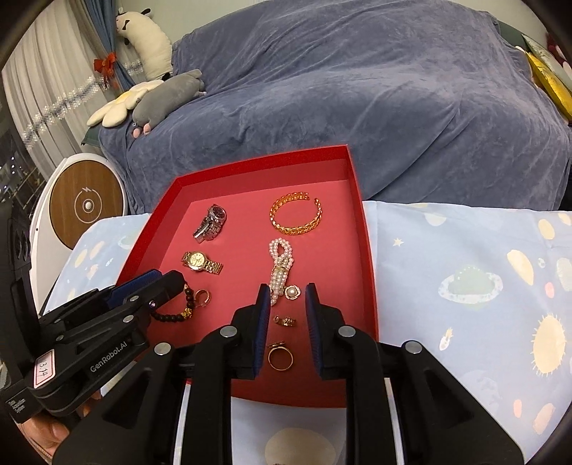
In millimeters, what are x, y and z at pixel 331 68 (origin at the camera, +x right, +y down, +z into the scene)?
(181, -649, 682)

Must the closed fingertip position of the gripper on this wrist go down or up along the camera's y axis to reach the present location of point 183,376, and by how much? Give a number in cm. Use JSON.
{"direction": "down", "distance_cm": 1.9}

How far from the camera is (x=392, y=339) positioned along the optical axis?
0.133 meters

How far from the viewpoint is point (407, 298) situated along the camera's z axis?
0.147m

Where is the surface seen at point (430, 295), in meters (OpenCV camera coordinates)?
(0.114, 0.050, 0.142)

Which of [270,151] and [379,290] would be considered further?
[270,151]

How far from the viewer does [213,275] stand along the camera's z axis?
0.216m

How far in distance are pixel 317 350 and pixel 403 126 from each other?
0.623 metres

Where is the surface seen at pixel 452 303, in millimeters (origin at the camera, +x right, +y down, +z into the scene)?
(131, 56, 130)

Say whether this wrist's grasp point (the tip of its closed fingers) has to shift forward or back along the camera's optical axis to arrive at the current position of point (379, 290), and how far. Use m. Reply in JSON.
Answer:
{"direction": "forward", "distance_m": 0.031}

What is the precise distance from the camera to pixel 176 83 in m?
0.817

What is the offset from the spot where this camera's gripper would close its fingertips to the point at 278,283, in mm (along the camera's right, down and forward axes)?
(-8, 7, 52)

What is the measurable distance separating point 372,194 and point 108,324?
0.672 metres

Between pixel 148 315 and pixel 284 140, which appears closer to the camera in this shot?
pixel 148 315

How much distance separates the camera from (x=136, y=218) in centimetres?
34.3

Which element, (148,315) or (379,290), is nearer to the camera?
(148,315)

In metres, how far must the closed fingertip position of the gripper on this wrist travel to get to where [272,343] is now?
0.057

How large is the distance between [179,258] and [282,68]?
0.918 metres

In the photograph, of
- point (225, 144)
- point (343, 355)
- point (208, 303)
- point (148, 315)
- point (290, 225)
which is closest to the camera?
point (343, 355)

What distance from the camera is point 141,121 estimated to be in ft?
2.591

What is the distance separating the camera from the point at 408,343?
0.212 ft

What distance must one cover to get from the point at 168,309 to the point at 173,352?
159 mm

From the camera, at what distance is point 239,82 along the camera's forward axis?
2.823ft

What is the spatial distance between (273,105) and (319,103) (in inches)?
5.56

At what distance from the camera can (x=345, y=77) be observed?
1.872 ft

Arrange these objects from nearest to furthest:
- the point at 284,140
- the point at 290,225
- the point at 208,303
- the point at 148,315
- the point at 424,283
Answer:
the point at 148,315 → the point at 424,283 → the point at 208,303 → the point at 290,225 → the point at 284,140

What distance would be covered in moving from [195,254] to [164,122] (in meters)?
0.886
